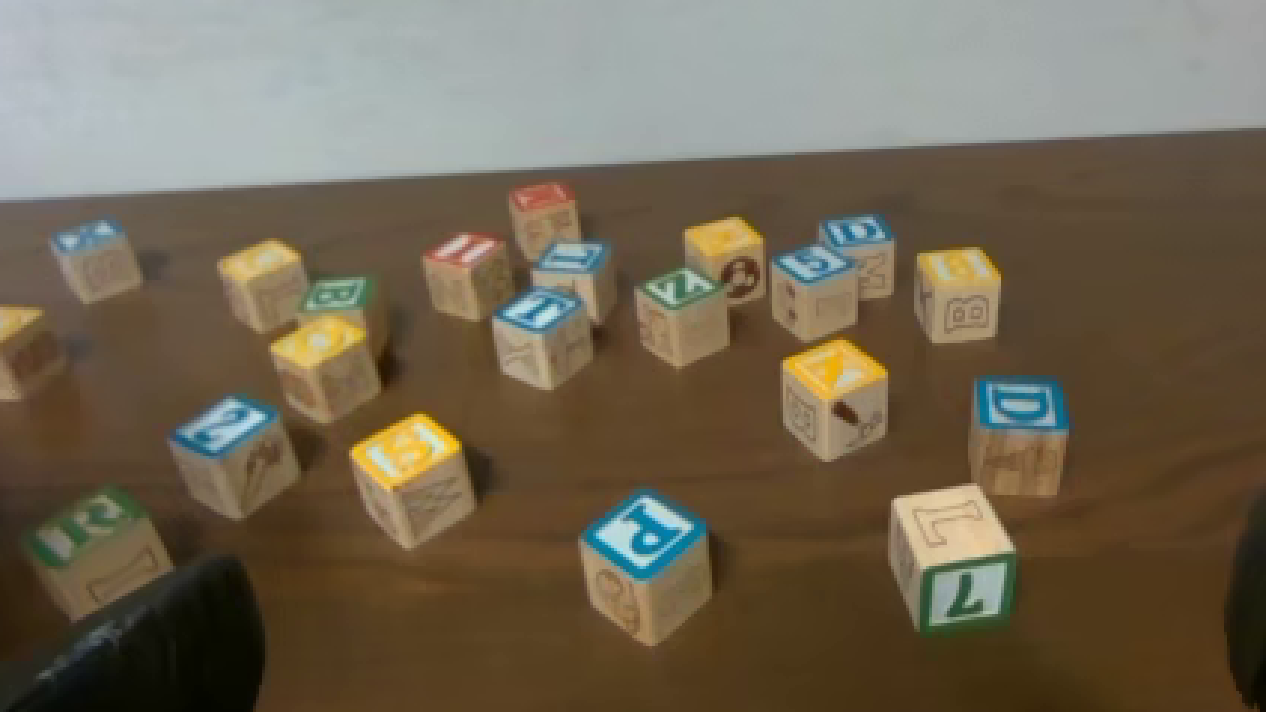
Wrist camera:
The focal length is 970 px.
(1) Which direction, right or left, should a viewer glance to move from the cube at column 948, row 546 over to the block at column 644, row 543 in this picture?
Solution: left
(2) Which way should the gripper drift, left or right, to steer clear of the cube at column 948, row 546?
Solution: left
